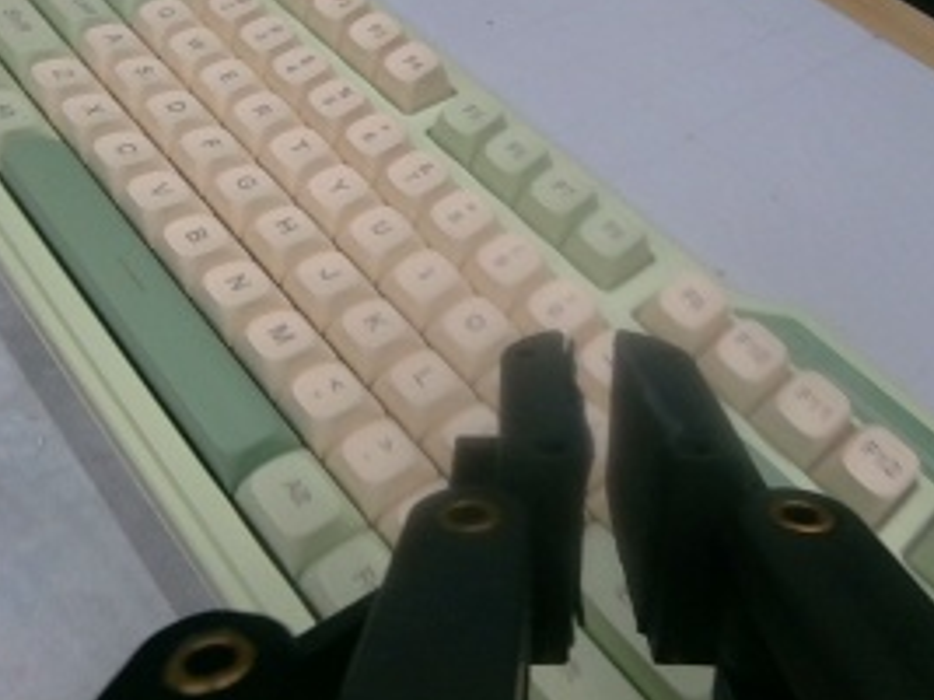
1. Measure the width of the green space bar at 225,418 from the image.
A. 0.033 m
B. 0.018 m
B. 0.018 m
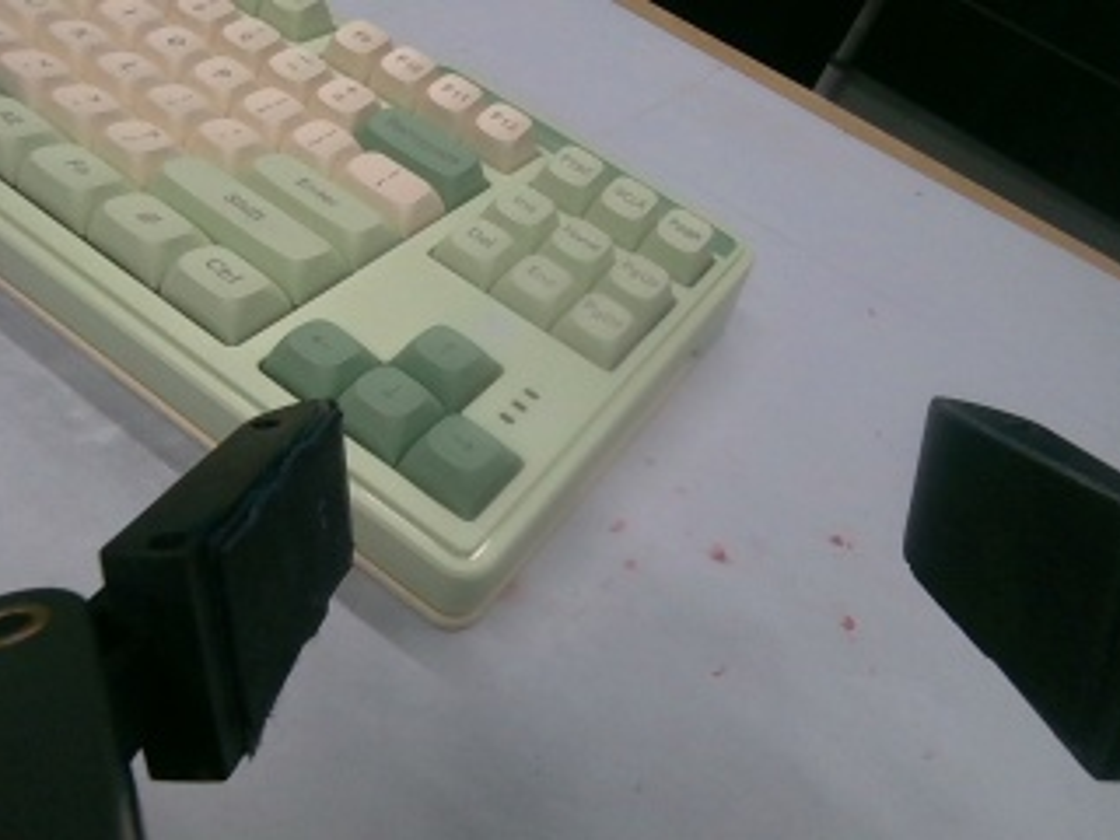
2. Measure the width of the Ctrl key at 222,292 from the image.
0.015 m
